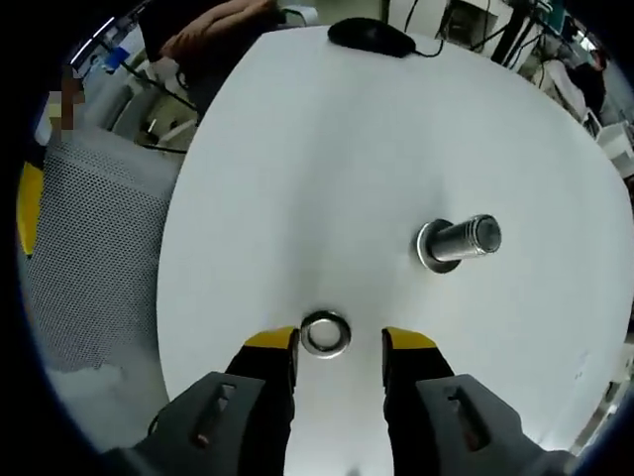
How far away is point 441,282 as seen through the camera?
0.139 meters

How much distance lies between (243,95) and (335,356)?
10.69 inches

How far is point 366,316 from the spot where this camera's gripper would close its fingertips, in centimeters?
1.9

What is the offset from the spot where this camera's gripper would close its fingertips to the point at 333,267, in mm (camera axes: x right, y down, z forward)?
(-9, -34, 20)

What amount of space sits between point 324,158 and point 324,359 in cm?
15.6

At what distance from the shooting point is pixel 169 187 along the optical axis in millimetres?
175

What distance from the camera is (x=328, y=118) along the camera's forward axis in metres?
0.166

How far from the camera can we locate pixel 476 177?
0.484 feet

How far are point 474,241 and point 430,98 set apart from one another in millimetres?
170

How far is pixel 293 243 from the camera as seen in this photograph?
0.152m

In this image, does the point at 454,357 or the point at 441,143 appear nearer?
the point at 454,357

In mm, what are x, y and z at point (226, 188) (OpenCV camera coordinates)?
(-91, -42, 164)

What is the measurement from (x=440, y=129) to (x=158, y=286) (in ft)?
1.045

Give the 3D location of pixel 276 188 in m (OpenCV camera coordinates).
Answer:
(-0.042, -0.038, 0.159)

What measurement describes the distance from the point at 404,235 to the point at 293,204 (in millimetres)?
86

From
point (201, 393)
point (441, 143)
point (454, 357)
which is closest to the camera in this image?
point (201, 393)

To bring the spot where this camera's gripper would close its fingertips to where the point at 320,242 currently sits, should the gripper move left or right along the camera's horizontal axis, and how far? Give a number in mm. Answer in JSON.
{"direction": "left", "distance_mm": 18}

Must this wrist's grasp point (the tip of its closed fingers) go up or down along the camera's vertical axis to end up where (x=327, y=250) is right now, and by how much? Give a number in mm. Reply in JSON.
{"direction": "up", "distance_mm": 46}

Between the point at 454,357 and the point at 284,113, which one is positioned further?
the point at 284,113

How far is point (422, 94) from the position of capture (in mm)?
164

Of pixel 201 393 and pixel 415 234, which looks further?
pixel 415 234

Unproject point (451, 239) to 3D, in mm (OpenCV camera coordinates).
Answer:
(67, 1, 103)

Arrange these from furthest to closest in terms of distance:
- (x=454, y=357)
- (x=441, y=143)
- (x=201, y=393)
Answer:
1. (x=441, y=143)
2. (x=454, y=357)
3. (x=201, y=393)

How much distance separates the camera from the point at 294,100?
0.567 ft

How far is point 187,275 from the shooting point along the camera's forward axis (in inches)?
6.15

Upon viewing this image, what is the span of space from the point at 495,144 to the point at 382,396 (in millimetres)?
260

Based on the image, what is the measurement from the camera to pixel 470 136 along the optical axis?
0.154 m
